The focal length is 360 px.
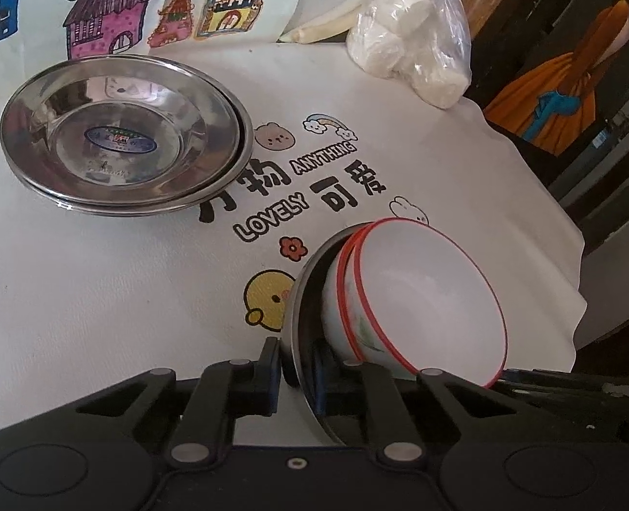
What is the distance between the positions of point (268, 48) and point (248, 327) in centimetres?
33.6

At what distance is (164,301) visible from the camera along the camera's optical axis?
17.5 cm

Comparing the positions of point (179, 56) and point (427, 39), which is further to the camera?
point (427, 39)

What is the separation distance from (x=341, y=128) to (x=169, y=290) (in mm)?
244

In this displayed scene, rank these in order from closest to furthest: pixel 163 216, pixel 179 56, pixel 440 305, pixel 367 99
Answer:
pixel 440 305 < pixel 163 216 < pixel 179 56 < pixel 367 99

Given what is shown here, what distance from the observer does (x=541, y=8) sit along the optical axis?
0.598m

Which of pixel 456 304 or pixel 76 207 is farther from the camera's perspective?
pixel 456 304

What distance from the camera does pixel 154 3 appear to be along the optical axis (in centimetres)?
23.8

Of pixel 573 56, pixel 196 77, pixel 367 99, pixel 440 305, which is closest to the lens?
pixel 440 305

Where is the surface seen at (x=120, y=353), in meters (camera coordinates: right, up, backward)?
(-0.091, -0.046, -0.150)

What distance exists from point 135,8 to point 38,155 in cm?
17.1

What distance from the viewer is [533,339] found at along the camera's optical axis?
11.64 inches

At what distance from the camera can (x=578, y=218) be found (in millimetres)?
2077

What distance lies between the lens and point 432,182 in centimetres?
36.6

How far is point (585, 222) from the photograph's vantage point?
1983mm

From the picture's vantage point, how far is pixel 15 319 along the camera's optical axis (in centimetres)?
13.0

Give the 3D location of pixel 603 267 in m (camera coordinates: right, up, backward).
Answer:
(1.317, -0.046, -1.264)

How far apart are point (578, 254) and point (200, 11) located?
2.052 feet

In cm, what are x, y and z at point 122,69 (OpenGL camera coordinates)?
(-14.4, 14.3, -22.2)

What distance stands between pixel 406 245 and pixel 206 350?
0.364 feet

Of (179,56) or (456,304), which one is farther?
(179,56)

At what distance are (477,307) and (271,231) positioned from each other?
0.439 feet

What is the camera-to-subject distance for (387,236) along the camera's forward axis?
0.164 m
